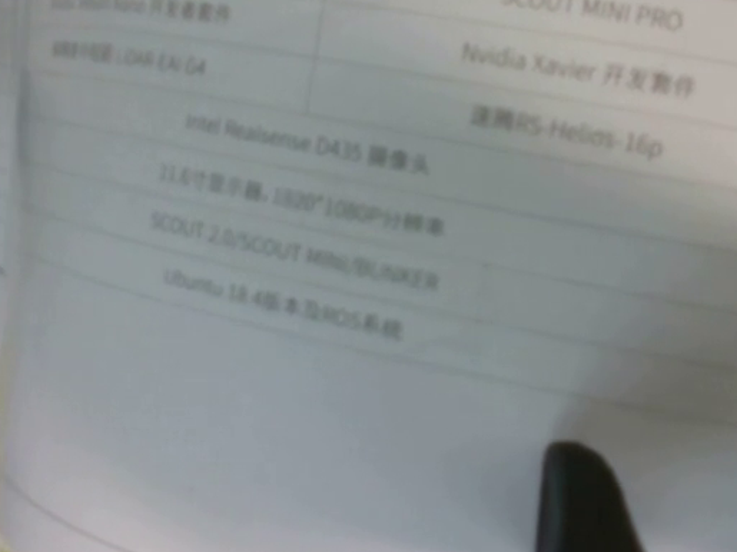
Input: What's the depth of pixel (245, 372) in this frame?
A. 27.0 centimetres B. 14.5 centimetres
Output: B
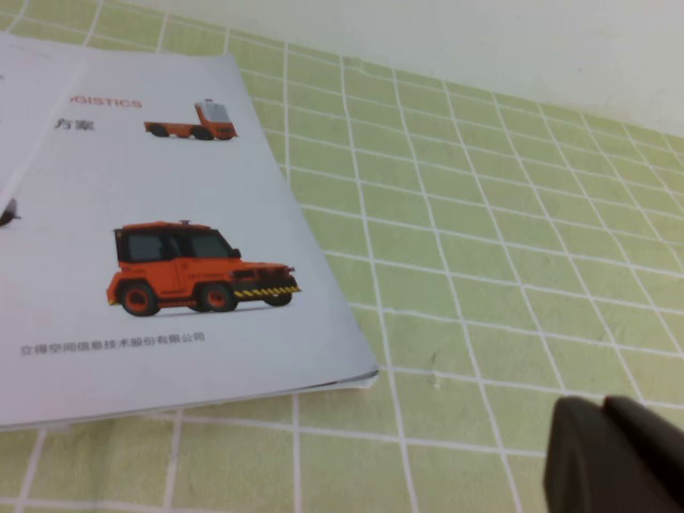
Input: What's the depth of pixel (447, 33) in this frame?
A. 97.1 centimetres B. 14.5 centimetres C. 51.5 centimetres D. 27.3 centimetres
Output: C
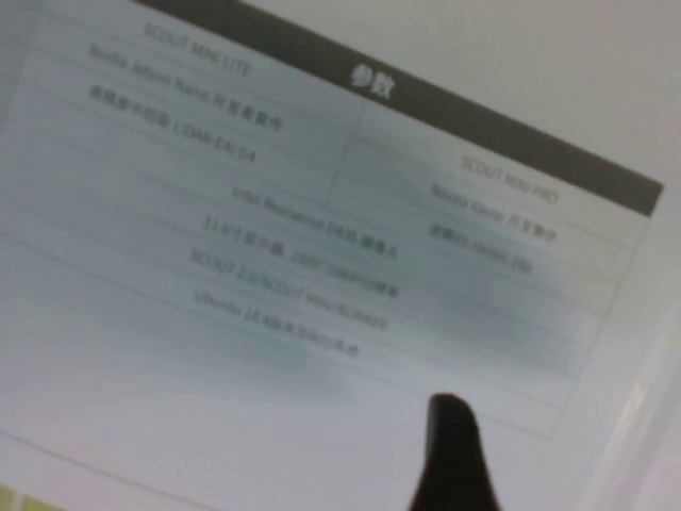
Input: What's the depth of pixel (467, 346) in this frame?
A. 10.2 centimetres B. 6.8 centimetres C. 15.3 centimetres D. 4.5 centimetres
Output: C
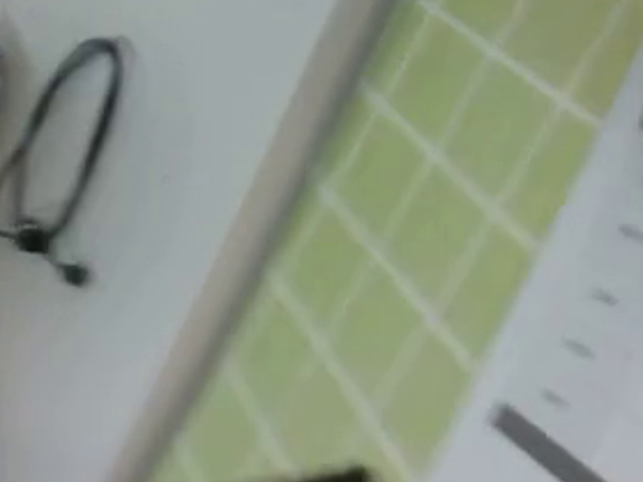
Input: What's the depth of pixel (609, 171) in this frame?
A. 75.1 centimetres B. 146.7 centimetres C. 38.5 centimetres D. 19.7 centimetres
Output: C
